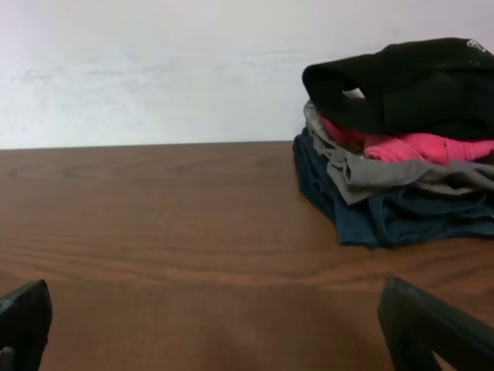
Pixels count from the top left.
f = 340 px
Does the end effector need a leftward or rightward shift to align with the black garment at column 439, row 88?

right

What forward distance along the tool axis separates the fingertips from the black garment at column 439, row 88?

27.0 centimeters

